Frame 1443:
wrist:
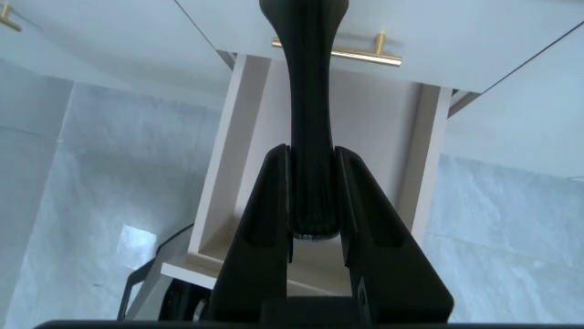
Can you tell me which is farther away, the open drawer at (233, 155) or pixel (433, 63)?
The open drawer at (233, 155) is further away.
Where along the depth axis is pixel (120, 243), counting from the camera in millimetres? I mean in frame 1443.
Roughly 1092 mm.
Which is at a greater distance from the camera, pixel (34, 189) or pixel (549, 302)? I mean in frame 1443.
Pixel (34, 189) is deeper.
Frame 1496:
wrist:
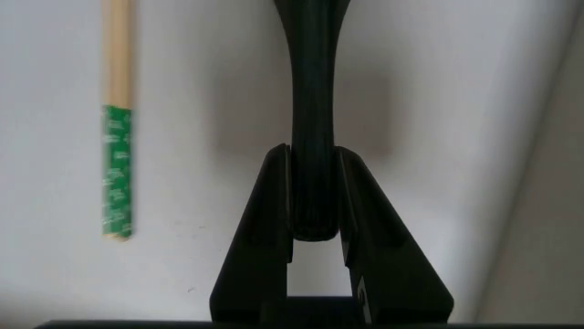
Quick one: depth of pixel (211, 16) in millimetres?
Depth: 155 mm.
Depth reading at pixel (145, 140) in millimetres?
Somewhere near 170 mm.
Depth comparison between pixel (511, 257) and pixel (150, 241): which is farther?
Pixel (150, 241) lies farther out.
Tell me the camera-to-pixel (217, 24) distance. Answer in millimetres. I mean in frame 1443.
Maybe 383 mm.
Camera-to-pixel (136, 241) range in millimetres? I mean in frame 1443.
About 1088 mm from the camera.
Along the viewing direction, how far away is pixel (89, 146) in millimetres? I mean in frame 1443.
The depth is 1133 mm.
